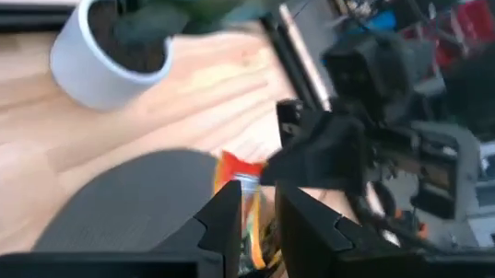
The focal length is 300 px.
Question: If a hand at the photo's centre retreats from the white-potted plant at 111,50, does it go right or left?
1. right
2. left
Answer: 1

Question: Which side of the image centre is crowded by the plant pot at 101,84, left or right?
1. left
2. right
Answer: 1

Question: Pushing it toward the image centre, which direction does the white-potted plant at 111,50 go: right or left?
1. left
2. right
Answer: 2

